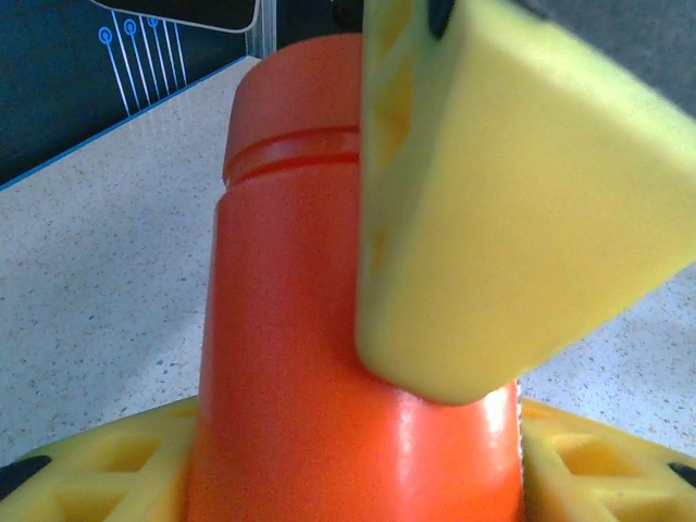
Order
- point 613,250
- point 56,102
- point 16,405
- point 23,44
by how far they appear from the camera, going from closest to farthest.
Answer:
point 613,250, point 16,405, point 23,44, point 56,102

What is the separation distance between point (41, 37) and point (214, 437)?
518 millimetres

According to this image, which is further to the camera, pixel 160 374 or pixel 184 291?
pixel 184 291

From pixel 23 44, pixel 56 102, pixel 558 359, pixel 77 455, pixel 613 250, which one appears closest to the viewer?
pixel 613 250

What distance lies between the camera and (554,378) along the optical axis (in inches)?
12.68

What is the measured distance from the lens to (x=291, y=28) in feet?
2.255

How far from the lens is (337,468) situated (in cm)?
4.9

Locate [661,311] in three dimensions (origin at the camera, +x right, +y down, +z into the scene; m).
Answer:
(0.288, 0.047, 0.384)

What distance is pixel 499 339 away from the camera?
4.2cm

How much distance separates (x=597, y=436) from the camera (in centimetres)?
6.6

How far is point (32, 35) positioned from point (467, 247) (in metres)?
0.531

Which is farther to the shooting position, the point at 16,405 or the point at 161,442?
the point at 16,405

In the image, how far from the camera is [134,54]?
20.33 inches

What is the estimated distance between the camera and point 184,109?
21.52 inches

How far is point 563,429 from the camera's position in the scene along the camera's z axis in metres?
0.068

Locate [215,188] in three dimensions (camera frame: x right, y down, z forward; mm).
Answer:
(-137, -75, 440)

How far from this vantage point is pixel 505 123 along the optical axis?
0.108ft

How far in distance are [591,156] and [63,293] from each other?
384 mm

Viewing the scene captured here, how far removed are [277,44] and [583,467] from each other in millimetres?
774

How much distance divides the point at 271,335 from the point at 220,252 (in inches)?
0.64

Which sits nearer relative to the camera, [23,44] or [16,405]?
[16,405]

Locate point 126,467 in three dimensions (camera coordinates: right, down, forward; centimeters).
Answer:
(-3.6, 3.3, 6.7)

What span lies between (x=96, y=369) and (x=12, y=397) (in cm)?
4.9
